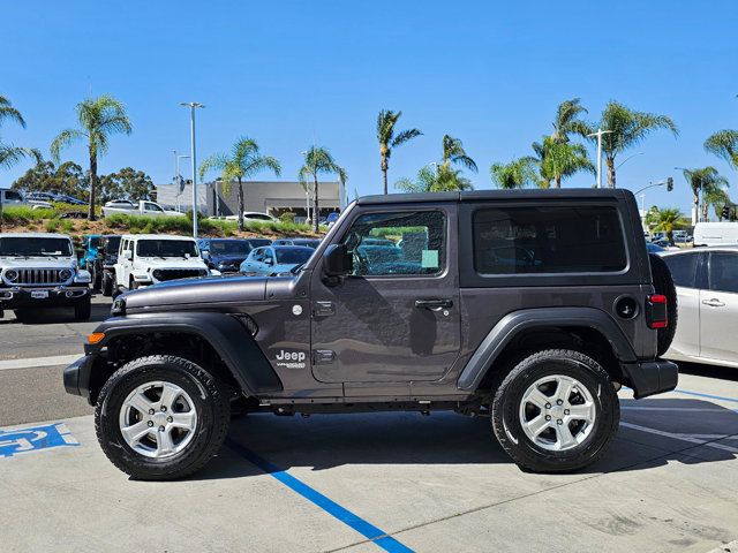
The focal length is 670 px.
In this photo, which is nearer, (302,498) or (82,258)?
(302,498)

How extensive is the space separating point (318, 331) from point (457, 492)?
138cm

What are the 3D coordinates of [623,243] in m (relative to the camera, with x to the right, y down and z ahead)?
(1.79, -0.23, 4.73)

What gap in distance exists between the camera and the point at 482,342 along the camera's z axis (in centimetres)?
457

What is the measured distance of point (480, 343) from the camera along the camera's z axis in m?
4.59

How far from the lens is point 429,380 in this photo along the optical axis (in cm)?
459

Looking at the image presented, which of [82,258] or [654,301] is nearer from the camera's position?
[654,301]

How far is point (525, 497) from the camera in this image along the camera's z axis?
13.8 ft

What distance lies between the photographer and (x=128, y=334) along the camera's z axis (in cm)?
461

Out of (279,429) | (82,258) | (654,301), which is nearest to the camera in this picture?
(654,301)

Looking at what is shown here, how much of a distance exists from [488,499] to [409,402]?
0.85m

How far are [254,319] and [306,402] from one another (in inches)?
26.5

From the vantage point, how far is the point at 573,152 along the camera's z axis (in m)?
39.7

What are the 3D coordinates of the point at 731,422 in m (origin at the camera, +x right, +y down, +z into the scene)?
(3.22, 1.29, 5.96)

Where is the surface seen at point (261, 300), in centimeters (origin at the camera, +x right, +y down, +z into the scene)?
(-74, 16, 459)

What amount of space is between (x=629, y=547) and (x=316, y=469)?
2142 millimetres

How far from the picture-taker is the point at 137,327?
178 inches

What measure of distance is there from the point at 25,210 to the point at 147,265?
24.8 metres

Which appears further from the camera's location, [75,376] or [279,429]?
[279,429]

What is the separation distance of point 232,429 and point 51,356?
504cm

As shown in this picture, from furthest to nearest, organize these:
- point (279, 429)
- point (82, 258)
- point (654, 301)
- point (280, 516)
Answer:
point (82, 258), point (279, 429), point (654, 301), point (280, 516)

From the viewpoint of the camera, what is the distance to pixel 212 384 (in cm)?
451

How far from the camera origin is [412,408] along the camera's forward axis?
473 cm
